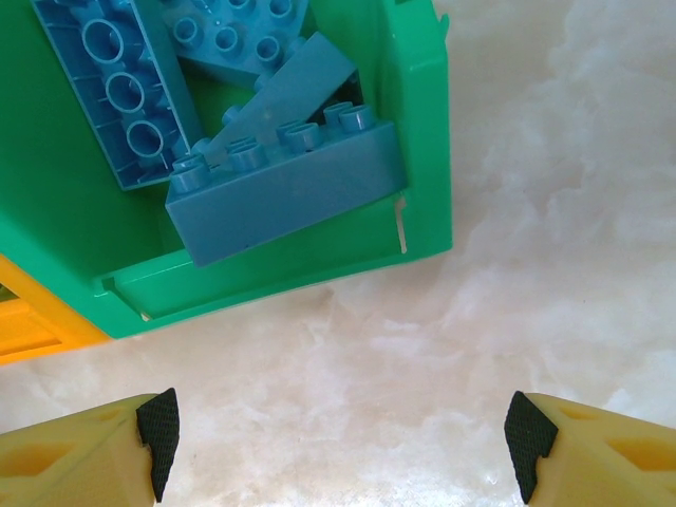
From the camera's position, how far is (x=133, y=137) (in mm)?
147

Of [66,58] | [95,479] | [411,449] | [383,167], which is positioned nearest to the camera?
[95,479]

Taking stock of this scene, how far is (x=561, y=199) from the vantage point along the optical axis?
0.155 metres

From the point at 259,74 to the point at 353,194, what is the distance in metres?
0.068

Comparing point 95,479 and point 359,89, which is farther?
point 359,89

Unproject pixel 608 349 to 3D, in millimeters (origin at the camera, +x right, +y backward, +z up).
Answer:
(100, -152, -34)

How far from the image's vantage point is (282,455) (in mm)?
168

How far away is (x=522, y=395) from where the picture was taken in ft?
0.287

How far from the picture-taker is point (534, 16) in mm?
158

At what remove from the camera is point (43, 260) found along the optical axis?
11.5 centimetres

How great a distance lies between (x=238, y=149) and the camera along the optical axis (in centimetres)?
11.2

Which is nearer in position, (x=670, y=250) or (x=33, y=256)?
(x=33, y=256)

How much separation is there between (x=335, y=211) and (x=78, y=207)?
83 mm

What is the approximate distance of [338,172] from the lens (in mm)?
112

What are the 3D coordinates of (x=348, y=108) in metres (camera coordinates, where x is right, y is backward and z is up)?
(0.003, -0.119, 0.043)

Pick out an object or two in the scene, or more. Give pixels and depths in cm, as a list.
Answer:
- green bin [424, 157]: 10.4 cm

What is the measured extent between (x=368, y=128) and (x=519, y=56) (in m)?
0.090

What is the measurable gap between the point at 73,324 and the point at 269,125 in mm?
93
